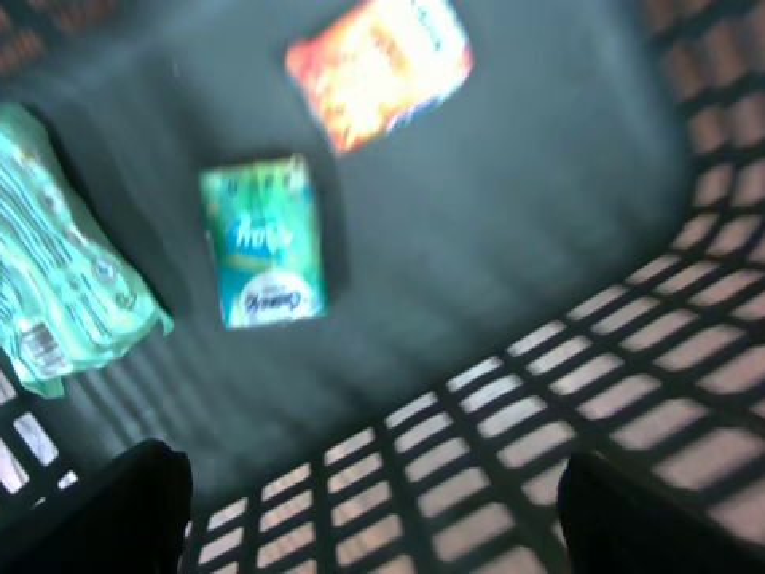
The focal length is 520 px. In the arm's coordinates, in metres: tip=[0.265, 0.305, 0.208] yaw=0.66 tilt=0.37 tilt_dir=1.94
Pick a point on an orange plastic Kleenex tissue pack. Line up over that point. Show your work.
Orange plastic Kleenex tissue pack: pixel (386, 62)
Where the gripper would land: (328, 316)
Offset right in the picture ≈ 0.024 m
Offset up in the picture ≈ 0.121 m
Picture right, in the arm's axes = (cos(yaw), sin(yaw)) = (cos(0.66), sin(0.66)) = (0.790, 0.613)
Picture up, in the arm's axes = (-sin(yaw), cos(yaw)) = (-0.613, 0.790)
Move = offset right × picture right + offset up × picture up = 0.024 × (0.790, 0.613) + 0.121 × (-0.613, 0.790) = (-0.055, 0.110) m
Target = tip + move = (0.265, 0.305) + (-0.055, 0.110) = (0.210, 0.415) m
Length of the move = √((-0.055)² + 0.110²) = 0.123 m
Lined up before the move (within 0.02 m)? 0.123 ≥ 0.02, so no
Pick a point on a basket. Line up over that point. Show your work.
Basket: pixel (694, 375)
Where the gripper would land: (328, 316)
Offset right in the picture ≈ 0.125 m
Offset up in the picture ≈ -0.005 m
Picture right, in the arm's axes = (cos(yaw), sin(yaw)) = (cos(0.66), sin(0.66)) = (0.790, 0.613)
Picture up, in the arm's axes = (-sin(yaw), cos(yaw)) = (-0.613, 0.790)
Move = offset right × picture right + offset up × picture up = 0.125 × (0.790, 0.613) + (-0.005) × (-0.613, 0.790) = (0.102, 0.073) m
Target = tip + move = (0.265, 0.305) + (0.102, 0.073) = (0.367, 0.378) m
Length of the move = √(0.102² + 0.073²) = 0.125 m
Lined up before the move (within 0.02 m)? 0.125 ≥ 0.02, so no
